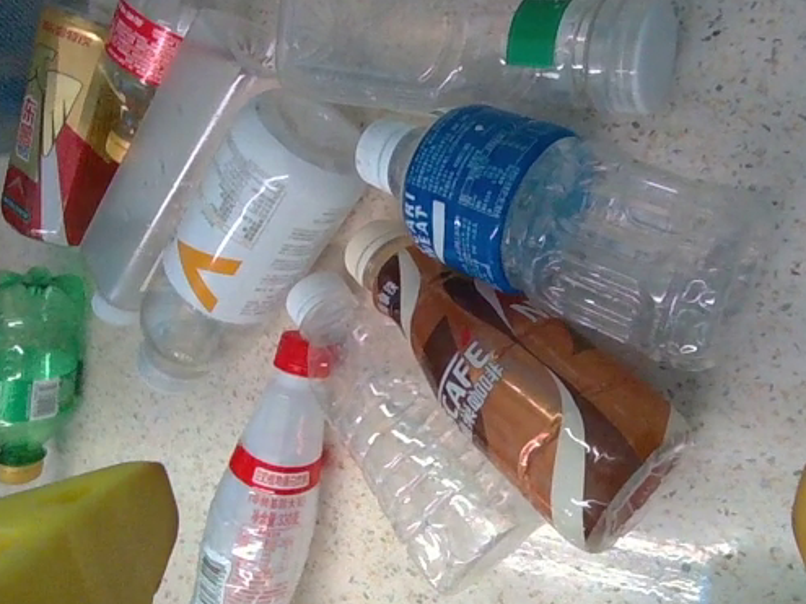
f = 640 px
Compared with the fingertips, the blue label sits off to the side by 0.4 centimetres left.
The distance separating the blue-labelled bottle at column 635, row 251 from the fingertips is 11.5 centimetres.
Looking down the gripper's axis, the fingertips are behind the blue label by 14.3 centimetres.
